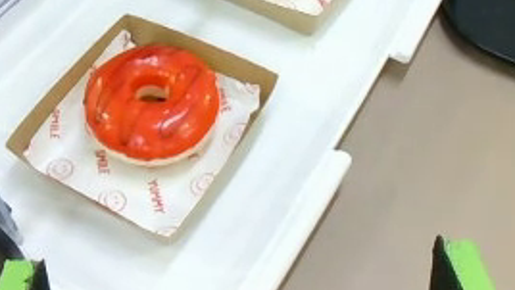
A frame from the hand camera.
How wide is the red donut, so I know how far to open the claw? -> about 8.8 cm
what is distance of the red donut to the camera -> about 46.8 cm
